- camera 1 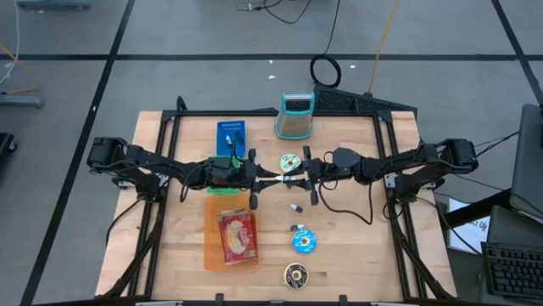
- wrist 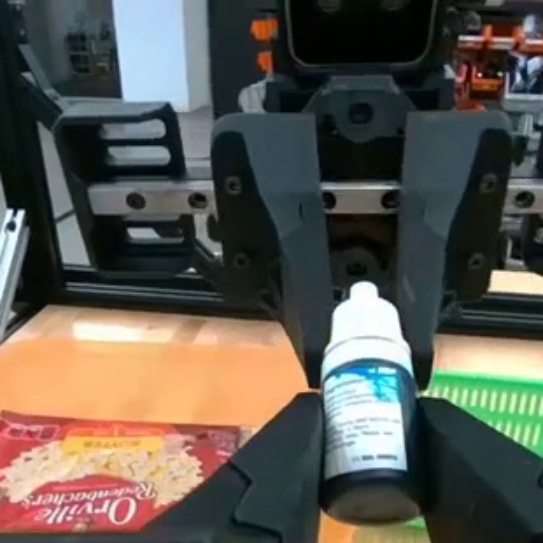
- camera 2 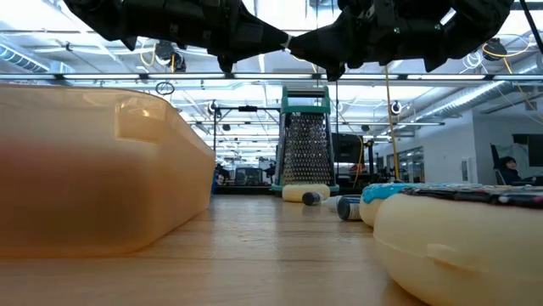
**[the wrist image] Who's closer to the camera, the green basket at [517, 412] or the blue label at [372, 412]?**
blue label

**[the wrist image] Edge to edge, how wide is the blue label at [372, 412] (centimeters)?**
1.3

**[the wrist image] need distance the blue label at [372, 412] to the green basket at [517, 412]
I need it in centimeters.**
35.6

